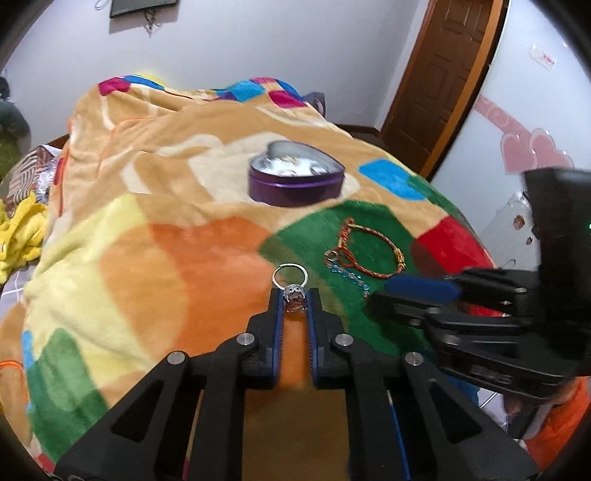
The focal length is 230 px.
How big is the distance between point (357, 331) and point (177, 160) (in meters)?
0.26

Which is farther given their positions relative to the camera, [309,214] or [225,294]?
[309,214]

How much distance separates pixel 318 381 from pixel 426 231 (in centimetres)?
21.8

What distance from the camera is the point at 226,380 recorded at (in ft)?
0.18

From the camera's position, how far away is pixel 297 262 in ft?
0.58

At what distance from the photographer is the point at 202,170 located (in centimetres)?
23.6

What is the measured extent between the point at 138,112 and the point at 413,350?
25.05 inches

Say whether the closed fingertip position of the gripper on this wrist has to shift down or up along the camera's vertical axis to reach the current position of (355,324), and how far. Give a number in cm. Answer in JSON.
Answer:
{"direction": "down", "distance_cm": 2.5}

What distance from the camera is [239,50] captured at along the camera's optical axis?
3.305ft

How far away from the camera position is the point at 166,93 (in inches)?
16.49

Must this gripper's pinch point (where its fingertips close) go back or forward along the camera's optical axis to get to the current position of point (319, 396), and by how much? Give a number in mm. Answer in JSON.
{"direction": "back", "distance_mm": 29}

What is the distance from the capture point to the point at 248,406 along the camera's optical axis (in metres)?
0.09

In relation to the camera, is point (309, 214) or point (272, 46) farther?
point (272, 46)

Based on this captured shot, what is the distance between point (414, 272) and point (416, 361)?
14.5 centimetres

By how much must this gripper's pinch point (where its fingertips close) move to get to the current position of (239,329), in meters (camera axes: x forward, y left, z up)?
(-0.020, 0.030, -0.013)

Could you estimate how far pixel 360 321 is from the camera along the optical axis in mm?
148

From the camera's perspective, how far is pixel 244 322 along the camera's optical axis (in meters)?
0.12

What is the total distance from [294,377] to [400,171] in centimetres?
33.1

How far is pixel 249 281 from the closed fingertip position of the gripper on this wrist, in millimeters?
30

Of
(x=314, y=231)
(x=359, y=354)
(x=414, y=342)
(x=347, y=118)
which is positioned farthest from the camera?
(x=347, y=118)

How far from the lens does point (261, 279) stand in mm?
140

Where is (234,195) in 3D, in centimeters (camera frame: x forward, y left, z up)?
(22.3, 6.3, 4.4)

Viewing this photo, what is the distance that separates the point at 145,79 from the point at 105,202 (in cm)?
60.1

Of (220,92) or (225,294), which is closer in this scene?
(225,294)

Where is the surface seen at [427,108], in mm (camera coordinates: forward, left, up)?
(1443, -1107, 1095)

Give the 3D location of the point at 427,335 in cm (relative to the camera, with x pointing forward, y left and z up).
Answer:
(10.0, -7.1, -5.2)

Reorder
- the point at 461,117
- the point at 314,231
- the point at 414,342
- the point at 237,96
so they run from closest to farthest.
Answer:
the point at 414,342, the point at 314,231, the point at 237,96, the point at 461,117
